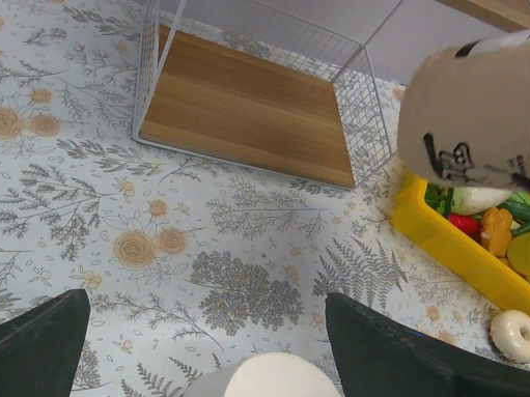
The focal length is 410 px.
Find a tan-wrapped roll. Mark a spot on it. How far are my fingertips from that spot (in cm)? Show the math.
Where the fingertips would meet: pixel (205, 301), depth ≈ 14.9 cm
Tan-wrapped roll: pixel (474, 113), depth ≈ 26.7 cm
Ahead = object depth - fingertip depth = 26.7 - 14.9 = 11.8 cm
Right of the fingertips ≈ 17.7 cm
Down from the fingertips ≈ -11.0 cm
Straight-line distance = √(ahead² + right² + down²) = √(11.8² + 17.7² + (-11.0)²) = 23.9 cm
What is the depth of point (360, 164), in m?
0.584
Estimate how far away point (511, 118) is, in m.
0.245
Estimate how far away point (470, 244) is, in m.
0.502
